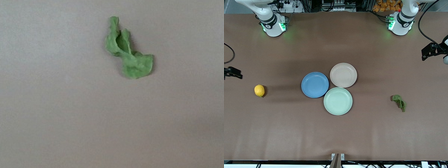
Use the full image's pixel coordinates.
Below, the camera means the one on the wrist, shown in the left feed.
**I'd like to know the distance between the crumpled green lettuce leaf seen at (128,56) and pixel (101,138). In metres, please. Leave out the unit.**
0.190

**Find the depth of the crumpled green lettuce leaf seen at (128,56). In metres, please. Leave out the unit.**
0.553

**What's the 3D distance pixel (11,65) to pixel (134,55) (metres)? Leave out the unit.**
0.257

